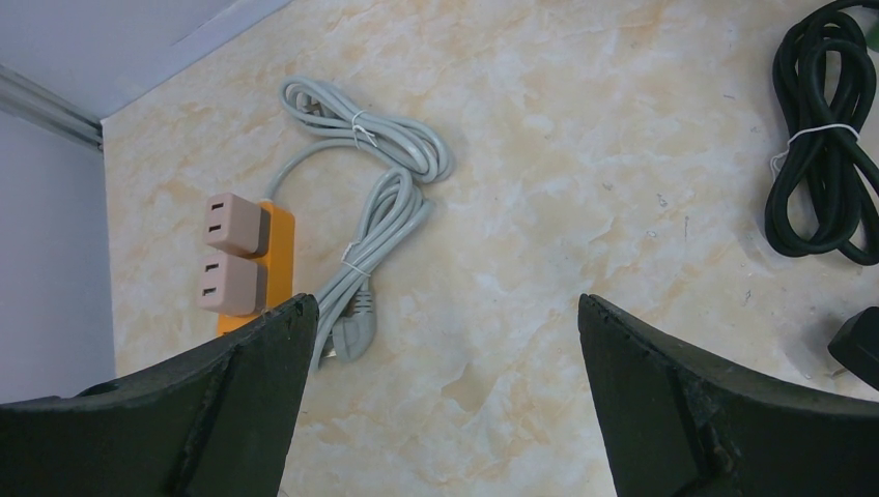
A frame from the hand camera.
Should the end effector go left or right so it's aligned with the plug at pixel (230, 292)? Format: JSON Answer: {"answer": "left"}
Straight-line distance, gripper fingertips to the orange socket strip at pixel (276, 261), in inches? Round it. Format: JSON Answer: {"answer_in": 10}
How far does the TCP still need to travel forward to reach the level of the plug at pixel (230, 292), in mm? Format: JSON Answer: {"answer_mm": 101}
